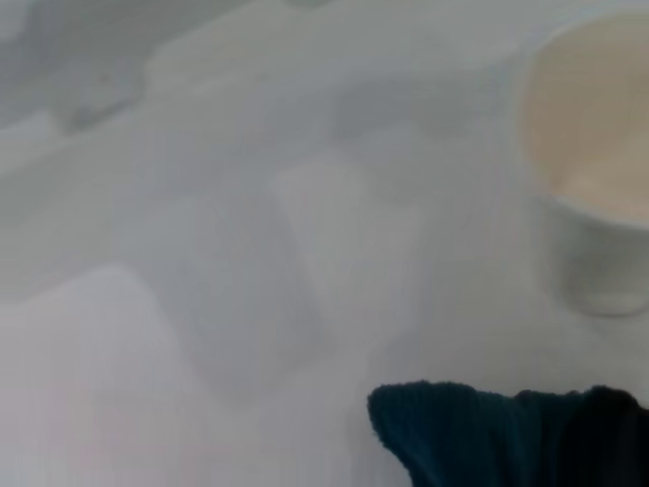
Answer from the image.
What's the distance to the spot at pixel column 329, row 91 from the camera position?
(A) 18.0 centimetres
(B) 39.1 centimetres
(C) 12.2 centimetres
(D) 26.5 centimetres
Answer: (D) 26.5 centimetres
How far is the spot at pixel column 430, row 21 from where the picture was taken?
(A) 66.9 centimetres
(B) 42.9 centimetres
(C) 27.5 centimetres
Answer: (C) 27.5 centimetres
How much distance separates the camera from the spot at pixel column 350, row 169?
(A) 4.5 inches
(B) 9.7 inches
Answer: (B) 9.7 inches
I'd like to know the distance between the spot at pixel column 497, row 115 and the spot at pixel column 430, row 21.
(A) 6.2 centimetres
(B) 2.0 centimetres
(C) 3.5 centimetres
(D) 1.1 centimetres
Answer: (A) 6.2 centimetres
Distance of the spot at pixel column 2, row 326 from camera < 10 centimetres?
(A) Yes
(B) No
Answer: (B) No
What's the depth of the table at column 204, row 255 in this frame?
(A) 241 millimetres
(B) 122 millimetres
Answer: (A) 241 millimetres
